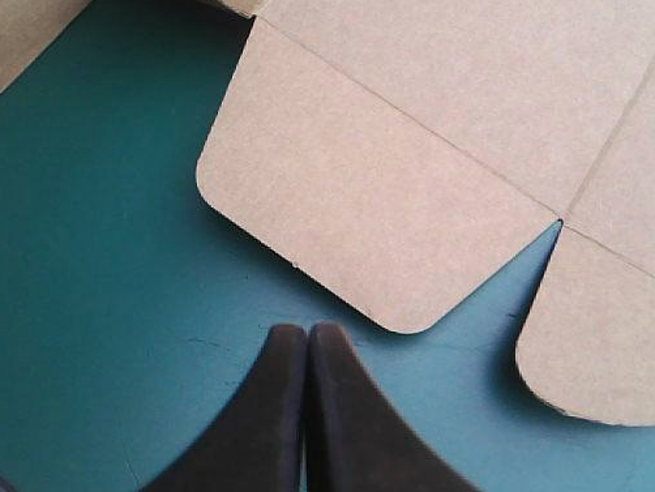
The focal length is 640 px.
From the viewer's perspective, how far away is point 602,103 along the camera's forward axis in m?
0.383

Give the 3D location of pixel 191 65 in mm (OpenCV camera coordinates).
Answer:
(-87, -115, 401)

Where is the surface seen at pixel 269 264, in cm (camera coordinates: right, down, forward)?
(-3.3, 1.0, 36.1)

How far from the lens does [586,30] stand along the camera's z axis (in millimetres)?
399

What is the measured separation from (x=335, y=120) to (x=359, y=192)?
0.047 meters

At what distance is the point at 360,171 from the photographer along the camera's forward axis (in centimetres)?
35.8

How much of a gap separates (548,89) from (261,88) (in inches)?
6.70

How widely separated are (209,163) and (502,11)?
208 mm

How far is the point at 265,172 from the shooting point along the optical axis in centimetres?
35.7

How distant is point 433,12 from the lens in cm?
40.0

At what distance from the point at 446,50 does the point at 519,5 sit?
5.8 cm

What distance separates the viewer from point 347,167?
0.359m

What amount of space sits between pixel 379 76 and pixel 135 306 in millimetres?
195

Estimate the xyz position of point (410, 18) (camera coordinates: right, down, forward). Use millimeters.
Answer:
(52, -142, 398)

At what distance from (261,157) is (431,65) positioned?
120mm

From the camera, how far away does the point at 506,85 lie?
1.264ft

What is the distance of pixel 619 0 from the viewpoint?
406mm

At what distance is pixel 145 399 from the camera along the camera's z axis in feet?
1.109
